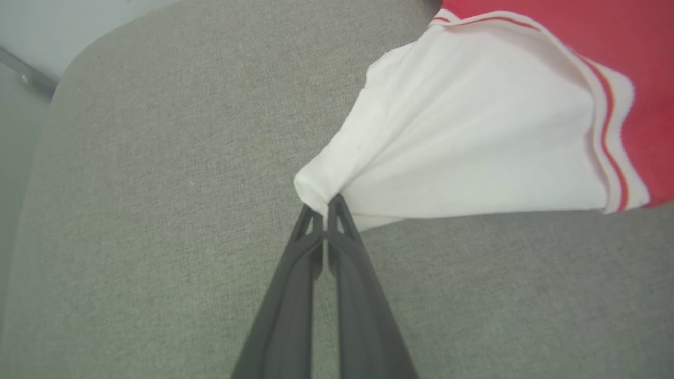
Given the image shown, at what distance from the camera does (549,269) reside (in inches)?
5.57

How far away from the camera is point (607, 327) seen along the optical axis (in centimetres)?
13.1

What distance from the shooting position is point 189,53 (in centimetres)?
24.6

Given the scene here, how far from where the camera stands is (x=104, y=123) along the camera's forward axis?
0.762 feet

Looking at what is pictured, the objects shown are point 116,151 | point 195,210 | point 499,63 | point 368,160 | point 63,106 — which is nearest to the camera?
point 368,160

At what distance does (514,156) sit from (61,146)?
381mm

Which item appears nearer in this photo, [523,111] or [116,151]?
[523,111]

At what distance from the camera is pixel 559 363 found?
0.130 metres

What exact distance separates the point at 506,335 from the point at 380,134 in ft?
0.425

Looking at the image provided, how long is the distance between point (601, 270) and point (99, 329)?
31.9 cm

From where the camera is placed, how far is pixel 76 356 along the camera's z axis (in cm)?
16.4

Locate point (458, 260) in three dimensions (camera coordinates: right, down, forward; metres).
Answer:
(0.072, 0.046, 0.148)

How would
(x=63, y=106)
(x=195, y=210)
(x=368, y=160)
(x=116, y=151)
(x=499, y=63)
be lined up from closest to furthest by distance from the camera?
(x=368, y=160) → (x=499, y=63) → (x=195, y=210) → (x=116, y=151) → (x=63, y=106)

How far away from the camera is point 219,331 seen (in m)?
0.154

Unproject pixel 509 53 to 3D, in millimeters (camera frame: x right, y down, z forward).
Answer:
(111, -81, 158)

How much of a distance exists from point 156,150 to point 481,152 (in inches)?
9.32

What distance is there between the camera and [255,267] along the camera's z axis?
0.531ft

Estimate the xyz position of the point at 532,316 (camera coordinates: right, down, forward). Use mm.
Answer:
(110, 75, 137)

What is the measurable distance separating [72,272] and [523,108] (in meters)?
0.332

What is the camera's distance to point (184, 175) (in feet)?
0.631

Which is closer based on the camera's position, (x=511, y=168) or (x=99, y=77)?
(x=511, y=168)

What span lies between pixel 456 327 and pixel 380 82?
14.4 centimetres

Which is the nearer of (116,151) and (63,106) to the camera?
(116,151)
